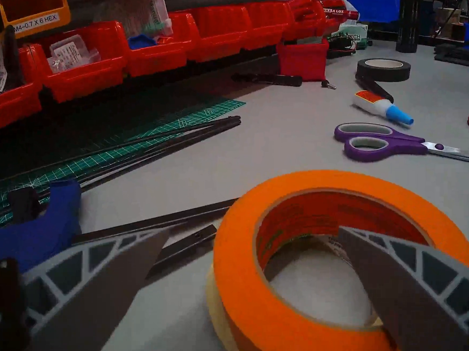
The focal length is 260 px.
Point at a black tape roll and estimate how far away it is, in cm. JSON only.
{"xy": [372, 69], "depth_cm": 51.0}
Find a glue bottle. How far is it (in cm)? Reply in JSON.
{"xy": [374, 104], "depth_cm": 36.5}
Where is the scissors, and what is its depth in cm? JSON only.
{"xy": [384, 143], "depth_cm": 28.5}
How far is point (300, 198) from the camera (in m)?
0.153
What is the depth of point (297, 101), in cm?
44.5
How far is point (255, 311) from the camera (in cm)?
9.4
